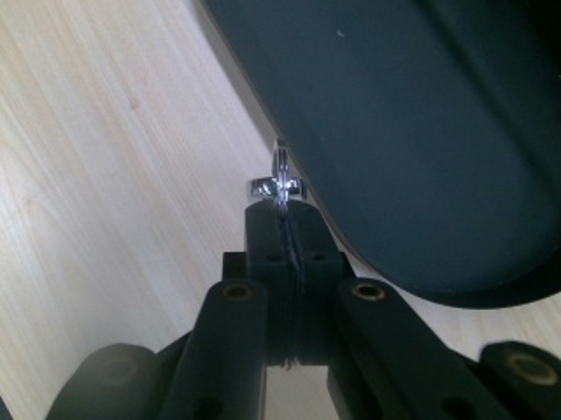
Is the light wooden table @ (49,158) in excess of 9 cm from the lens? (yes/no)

yes

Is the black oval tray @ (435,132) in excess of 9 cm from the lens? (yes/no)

yes

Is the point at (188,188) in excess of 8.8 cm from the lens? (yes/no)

yes

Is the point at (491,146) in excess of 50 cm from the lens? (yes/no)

no

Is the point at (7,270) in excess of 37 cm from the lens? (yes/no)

no

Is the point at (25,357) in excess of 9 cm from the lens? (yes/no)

yes

